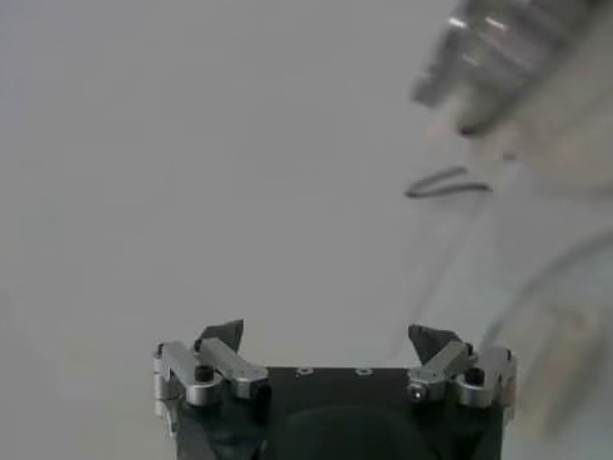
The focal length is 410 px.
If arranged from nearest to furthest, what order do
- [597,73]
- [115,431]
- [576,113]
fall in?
[597,73], [576,113], [115,431]

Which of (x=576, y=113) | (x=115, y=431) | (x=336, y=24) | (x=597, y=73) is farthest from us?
(x=336, y=24)

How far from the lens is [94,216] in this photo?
649 millimetres

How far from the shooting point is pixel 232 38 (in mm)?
688

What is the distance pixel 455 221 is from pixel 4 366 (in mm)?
756

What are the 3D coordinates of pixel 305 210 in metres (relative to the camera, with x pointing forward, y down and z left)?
(0.679, -0.032, 0.002)

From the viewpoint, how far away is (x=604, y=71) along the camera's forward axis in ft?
1.068

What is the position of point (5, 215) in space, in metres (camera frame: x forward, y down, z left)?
(0.640, -0.023, 0.474)

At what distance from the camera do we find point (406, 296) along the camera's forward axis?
691 mm

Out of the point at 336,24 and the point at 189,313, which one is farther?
the point at 336,24

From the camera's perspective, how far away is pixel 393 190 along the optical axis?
0.698 meters

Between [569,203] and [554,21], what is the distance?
231 mm

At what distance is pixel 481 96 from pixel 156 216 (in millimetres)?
498

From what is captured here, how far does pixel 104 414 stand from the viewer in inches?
24.62

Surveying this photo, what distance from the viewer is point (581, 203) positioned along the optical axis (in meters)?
0.451

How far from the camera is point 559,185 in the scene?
0.437 metres

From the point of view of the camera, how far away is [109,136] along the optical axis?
0.664 metres

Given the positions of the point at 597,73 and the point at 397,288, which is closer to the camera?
the point at 597,73

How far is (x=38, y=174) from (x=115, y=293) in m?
0.228

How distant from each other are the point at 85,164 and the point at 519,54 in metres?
0.622

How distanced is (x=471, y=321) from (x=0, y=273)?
0.698 metres

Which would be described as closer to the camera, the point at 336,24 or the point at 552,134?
the point at 552,134

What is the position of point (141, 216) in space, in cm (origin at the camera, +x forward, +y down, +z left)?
(65.5, -2.1, 26.4)
